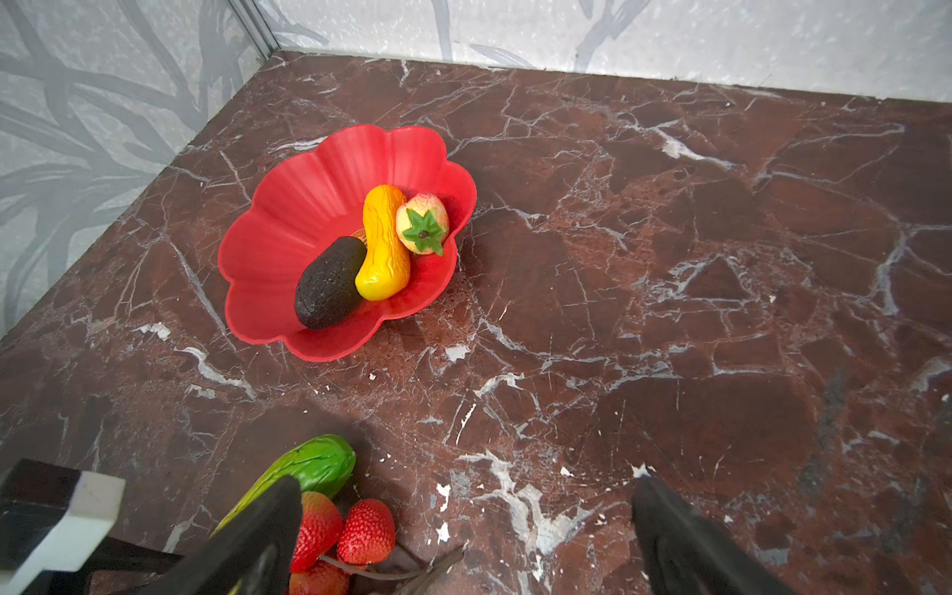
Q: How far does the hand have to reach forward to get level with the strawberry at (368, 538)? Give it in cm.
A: 6.6
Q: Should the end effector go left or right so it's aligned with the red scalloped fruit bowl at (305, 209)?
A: left
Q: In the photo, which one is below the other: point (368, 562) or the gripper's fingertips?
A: point (368, 562)
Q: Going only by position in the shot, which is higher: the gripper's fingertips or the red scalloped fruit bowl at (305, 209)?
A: the red scalloped fruit bowl at (305, 209)
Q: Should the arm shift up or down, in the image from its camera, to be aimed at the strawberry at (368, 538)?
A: down
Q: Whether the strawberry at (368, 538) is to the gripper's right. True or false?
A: false
